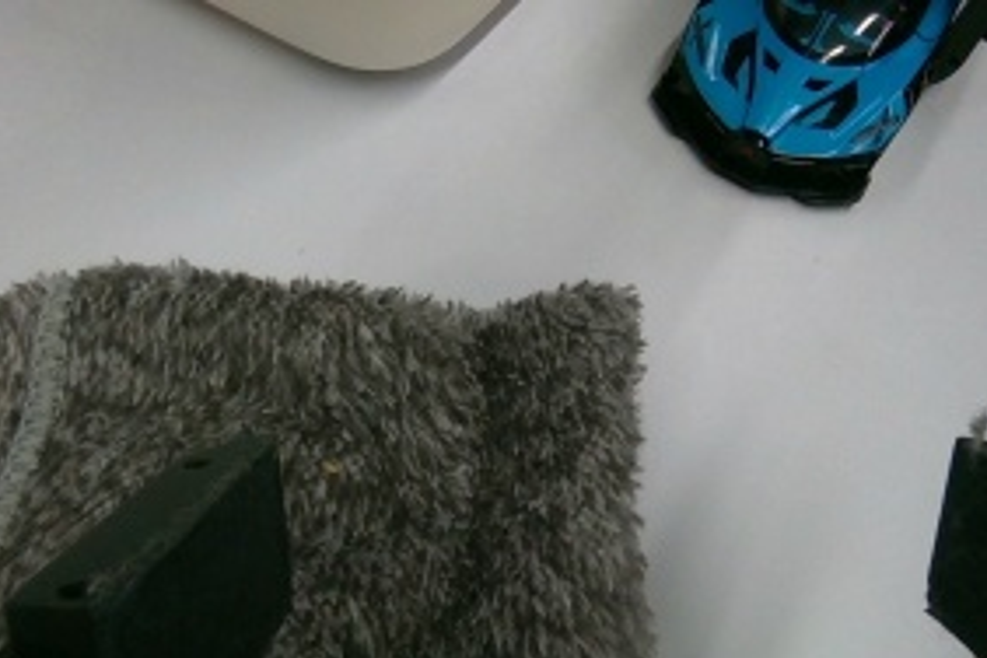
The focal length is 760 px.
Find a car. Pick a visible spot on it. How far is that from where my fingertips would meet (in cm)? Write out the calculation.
Where the fingertips would meet: at (608, 470), depth: about 11.4 cm
Car: at (796, 78), depth: about 20.7 cm
Ahead = object depth - fingertip depth = 20.7 - 11.4 = 9.3 cm
Right of the fingertips: about 6.0 cm
Down from the fingertips: about -10.1 cm
Total distance = sqrt(ahead^2 + right^2 + down^2) = sqrt(9.3^2 + 6.0^2 + (-10.1)^2) = 15.0 cm
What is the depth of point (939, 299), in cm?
20.9
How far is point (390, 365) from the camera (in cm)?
14.4
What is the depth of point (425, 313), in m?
0.152
